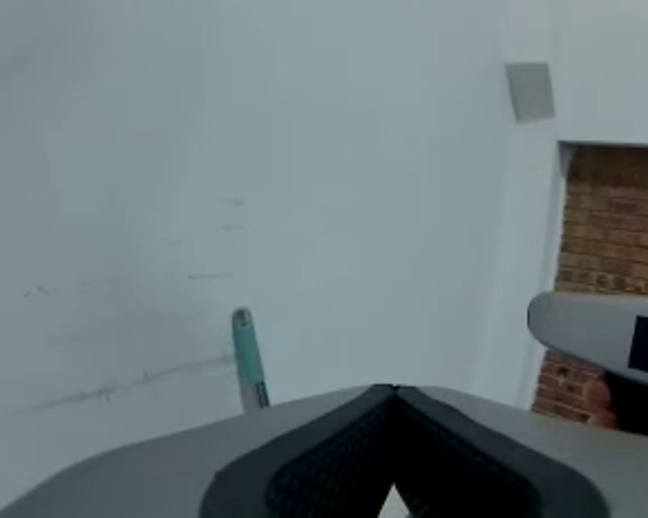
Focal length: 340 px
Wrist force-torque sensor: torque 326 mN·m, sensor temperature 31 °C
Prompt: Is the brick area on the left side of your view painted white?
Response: No, the brick is reddish-brown and it's on the right side.

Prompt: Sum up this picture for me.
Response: It shows a scuffed whitish surface with a slim teal and grey object near the gripper, and some brickwork off to the right.

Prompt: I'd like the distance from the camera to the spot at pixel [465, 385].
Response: 1034 millimetres.

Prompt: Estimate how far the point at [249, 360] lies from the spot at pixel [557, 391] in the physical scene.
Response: 1209 millimetres.

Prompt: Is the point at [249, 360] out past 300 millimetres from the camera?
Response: Yes.

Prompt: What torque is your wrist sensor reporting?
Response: 326 mN·m

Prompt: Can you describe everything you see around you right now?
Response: A pale, mostly bare surface with a few dark scuffs and streaks fills most of my view, and a slim teal and grey object stands out against it. Over on the right there is a small grey patch, an area of reddish-brown brick, and a rounded grey object with a black part. My dark gripper fingers are at the bottom of the view.

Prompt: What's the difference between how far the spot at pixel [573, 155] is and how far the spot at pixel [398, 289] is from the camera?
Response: 295 millimetres.

